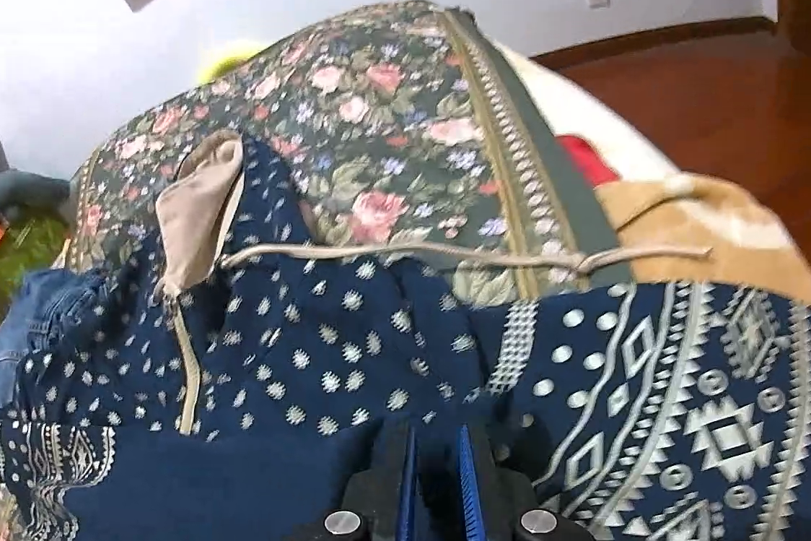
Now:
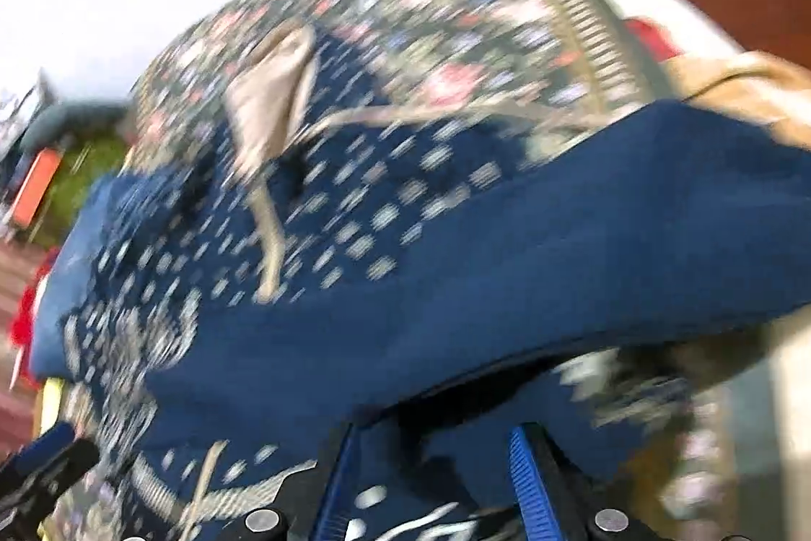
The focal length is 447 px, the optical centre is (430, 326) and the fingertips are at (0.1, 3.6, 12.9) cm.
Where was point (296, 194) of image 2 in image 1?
[216, 325]
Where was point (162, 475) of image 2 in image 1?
out of view
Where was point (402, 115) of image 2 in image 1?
[320, 252]
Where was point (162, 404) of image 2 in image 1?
[83, 524]
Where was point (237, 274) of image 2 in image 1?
[158, 399]
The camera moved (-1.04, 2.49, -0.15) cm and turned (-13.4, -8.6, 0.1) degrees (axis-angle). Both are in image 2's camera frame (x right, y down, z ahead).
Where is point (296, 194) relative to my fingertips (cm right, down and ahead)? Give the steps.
Match in image 1: (216, 325)
Lens distortion: too large to triangulate
Estimated depth ≈ 29.3 cm
Right of the camera ≈ -9.4 cm
Down from the camera ≈ -9.2 cm
From the fingertips = (right, down, depth) − fingertips = (-9.4, -9.2, 29.3) − (0.1, 3.6, 12.9) = (-9.5, -12.8, 16.4) cm
Is that point where the fingertips would close? no
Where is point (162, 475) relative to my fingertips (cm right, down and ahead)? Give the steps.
Match in image 1: out of view, so can't triangulate
Estimated depth ≈ 24.4 cm
Right of the camera ≈ -17.7 cm
Down from the camera ≈ 9.9 cm
From the fingertips = (right, down, depth) − fingertips = (-17.7, 9.9, 24.4) − (0.1, 3.6, 12.9) = (-17.8, 6.3, 11.5) cm
Is that point where the fingertips would close? no
